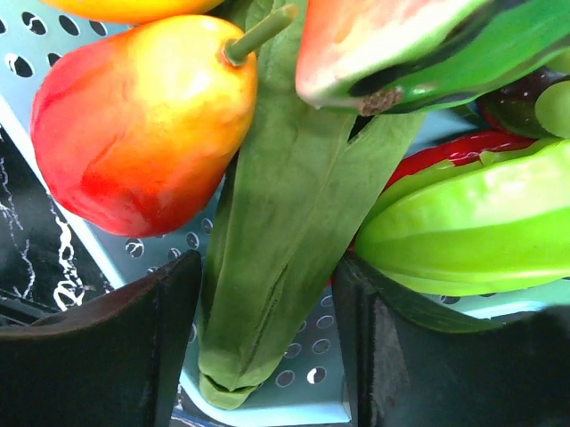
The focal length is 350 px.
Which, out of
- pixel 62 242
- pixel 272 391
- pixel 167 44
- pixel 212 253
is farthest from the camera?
pixel 62 242

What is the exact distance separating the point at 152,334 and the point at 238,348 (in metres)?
0.041

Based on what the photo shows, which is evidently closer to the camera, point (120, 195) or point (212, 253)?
point (120, 195)

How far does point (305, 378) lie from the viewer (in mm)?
150

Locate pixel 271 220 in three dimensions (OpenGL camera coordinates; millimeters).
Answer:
(-4, -1, -104)

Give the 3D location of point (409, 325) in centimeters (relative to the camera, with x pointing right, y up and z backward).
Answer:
(2.5, -2.2, -7.0)

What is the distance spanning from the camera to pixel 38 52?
0.124 metres

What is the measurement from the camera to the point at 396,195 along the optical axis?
13.5 centimetres

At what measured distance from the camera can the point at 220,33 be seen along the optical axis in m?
0.076

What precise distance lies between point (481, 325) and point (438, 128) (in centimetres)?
9.3

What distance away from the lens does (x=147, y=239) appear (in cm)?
14.2

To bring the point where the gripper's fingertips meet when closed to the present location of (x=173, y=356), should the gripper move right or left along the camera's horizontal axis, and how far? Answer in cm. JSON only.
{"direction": "left", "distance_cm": 2.8}

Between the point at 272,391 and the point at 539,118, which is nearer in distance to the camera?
the point at 539,118

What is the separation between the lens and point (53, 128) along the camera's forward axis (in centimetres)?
9.0

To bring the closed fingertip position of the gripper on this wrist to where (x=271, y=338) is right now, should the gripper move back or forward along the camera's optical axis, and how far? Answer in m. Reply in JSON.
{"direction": "back", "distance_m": 0.023}

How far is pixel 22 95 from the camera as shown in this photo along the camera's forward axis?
115mm

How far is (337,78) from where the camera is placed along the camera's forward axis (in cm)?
6.5

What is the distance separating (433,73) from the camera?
6.5 centimetres

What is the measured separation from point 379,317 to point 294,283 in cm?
3.6

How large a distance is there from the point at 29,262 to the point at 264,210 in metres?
0.255

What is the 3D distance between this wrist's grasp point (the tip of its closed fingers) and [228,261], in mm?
40

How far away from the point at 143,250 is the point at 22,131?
0.057 m

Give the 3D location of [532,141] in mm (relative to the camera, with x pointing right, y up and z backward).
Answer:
(82, 25, -116)

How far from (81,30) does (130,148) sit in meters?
0.096

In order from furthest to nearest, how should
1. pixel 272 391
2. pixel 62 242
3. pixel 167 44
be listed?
pixel 62 242
pixel 272 391
pixel 167 44

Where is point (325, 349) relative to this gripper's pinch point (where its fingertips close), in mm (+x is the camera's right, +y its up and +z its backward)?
(26, -43, -9)

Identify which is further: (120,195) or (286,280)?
(286,280)
